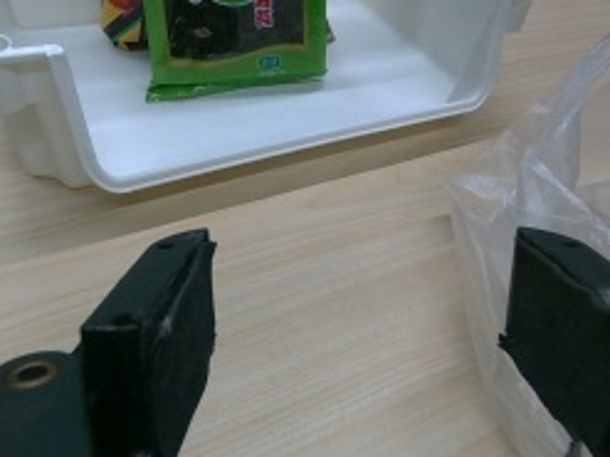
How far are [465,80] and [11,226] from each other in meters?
0.259

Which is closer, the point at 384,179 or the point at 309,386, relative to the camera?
the point at 309,386

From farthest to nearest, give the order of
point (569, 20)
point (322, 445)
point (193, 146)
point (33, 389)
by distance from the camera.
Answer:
point (569, 20) > point (193, 146) > point (322, 445) > point (33, 389)

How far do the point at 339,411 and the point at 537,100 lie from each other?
285mm

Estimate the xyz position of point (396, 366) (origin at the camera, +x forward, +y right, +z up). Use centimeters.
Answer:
(21.6, 3.7, -5.6)

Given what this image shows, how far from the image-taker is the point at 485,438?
0.650 ft

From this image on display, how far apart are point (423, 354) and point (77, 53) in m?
0.283

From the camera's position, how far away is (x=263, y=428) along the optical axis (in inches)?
7.56

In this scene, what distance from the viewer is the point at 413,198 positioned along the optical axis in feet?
0.945

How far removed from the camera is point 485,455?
7.63 inches

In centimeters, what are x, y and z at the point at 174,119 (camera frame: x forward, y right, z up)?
(30.9, -7.5, 6.2)

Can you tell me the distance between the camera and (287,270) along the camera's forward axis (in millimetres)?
244

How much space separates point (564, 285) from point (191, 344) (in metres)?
0.057

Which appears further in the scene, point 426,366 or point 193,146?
point 193,146

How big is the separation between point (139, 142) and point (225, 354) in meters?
0.138

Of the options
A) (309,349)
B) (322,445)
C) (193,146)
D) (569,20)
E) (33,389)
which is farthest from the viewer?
(569,20)

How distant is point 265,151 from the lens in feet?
0.859

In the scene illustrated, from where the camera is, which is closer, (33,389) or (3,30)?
(33,389)

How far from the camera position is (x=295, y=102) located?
33.5 centimetres

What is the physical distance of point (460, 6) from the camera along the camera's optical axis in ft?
1.131

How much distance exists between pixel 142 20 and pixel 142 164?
0.352 ft

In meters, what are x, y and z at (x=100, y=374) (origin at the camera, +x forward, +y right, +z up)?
(0.071, -0.027, -0.019)

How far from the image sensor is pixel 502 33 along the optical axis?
300 mm
